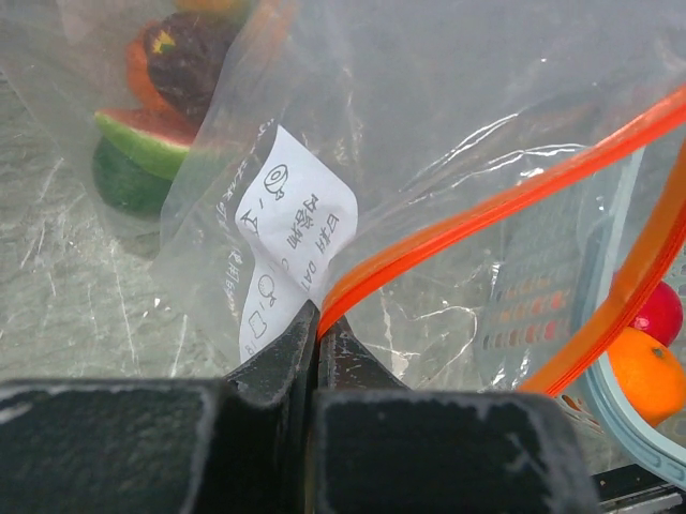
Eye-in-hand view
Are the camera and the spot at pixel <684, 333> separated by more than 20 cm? Yes.
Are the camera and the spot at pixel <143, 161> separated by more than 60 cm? No.
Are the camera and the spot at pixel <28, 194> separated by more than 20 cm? Yes.
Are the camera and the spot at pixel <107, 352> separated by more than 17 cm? Yes.
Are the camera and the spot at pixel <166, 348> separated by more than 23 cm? Yes.
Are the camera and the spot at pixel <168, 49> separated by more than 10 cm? Yes.
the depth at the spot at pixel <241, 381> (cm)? 7.8 cm.
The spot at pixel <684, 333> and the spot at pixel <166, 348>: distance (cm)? 45.7 cm.
